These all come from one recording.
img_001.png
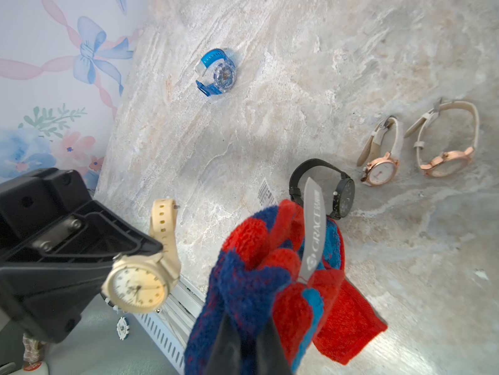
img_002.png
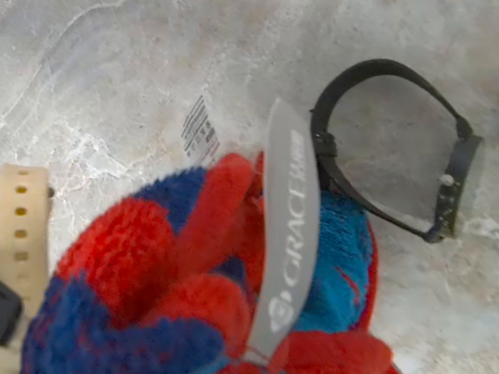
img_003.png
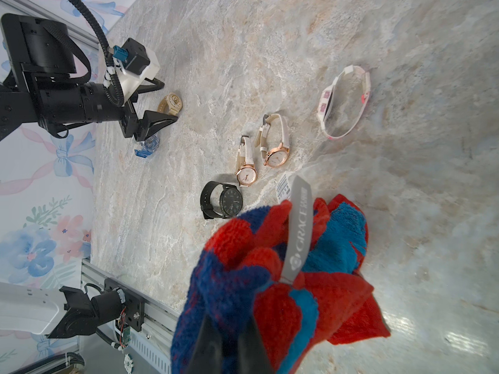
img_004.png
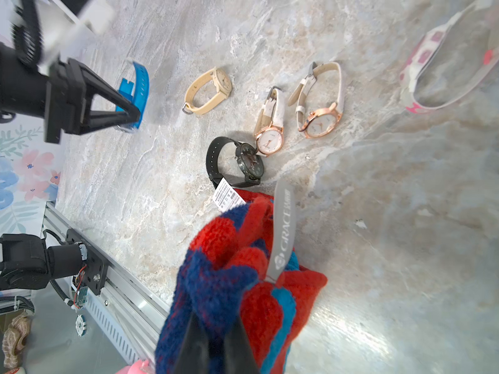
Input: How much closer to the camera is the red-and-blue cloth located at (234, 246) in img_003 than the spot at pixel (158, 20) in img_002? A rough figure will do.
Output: 22cm.
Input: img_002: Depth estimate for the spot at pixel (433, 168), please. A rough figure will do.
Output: 26cm.
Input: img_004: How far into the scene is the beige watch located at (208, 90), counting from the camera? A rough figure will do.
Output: 30cm.
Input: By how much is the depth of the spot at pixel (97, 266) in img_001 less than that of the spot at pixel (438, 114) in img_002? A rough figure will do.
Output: 13cm.
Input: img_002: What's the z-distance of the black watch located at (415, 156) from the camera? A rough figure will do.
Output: 26cm.
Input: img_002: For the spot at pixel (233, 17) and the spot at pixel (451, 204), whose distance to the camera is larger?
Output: The spot at pixel (233, 17).
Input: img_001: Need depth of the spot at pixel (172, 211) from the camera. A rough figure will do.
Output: 16cm.
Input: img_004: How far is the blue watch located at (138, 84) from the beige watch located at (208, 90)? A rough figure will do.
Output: 10cm.
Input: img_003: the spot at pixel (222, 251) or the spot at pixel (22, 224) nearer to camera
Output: The spot at pixel (222, 251).
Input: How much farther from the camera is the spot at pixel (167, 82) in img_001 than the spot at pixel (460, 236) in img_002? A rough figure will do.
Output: 21cm.
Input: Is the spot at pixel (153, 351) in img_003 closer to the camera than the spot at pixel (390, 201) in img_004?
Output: No.
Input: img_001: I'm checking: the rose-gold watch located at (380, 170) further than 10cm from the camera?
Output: Yes.
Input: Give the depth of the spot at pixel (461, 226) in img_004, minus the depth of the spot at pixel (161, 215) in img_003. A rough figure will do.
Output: -27cm.
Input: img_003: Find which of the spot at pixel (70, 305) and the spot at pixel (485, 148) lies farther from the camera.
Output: The spot at pixel (70, 305).
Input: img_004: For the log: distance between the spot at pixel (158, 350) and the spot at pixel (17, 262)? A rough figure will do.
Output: 43cm.
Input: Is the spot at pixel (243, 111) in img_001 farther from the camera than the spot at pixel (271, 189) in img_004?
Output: Yes.
